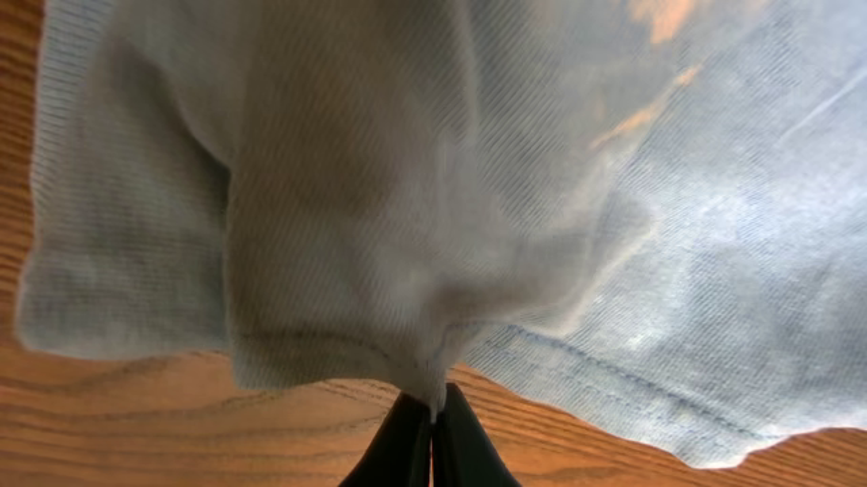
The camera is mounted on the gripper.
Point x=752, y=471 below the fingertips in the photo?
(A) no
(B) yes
(B)
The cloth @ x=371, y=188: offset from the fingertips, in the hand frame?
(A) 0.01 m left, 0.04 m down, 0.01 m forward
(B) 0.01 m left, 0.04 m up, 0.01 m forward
(B)
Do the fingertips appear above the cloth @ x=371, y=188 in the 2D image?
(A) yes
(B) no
(B)
